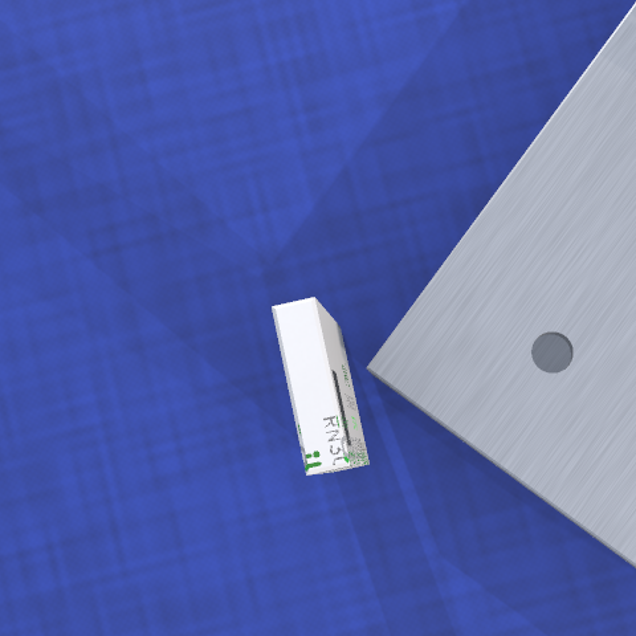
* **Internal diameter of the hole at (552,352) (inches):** 0.4
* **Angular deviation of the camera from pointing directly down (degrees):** 8
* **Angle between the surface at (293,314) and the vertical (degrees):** 90
